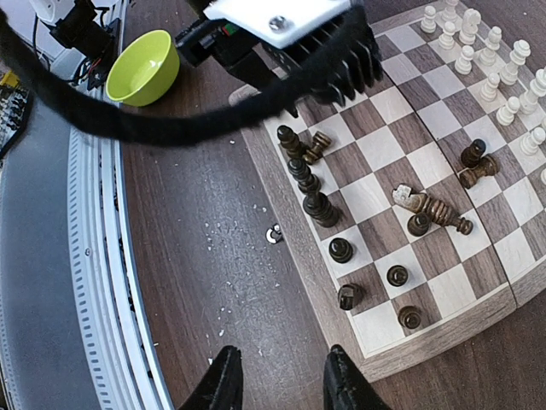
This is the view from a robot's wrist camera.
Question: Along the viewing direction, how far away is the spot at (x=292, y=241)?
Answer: 22.3cm

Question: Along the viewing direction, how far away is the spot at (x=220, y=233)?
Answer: 27.2cm

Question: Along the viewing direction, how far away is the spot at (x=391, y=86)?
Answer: 22.7cm

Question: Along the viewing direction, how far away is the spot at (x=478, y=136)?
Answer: 19.2cm

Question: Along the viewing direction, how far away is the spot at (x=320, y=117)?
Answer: 24.1cm

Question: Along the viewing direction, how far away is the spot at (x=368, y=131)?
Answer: 22.4cm

